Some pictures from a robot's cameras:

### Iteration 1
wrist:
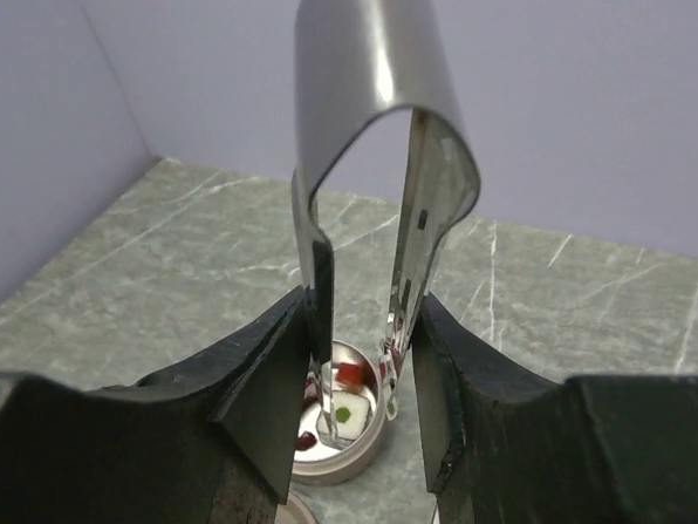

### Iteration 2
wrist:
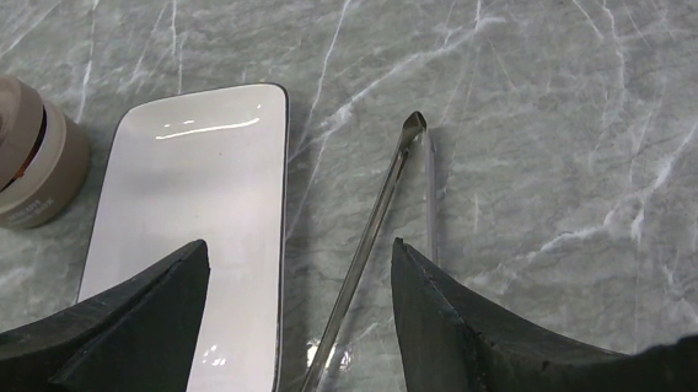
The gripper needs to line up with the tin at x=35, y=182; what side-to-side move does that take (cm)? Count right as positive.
-22.3
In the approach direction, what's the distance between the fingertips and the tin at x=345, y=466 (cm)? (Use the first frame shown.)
1.1
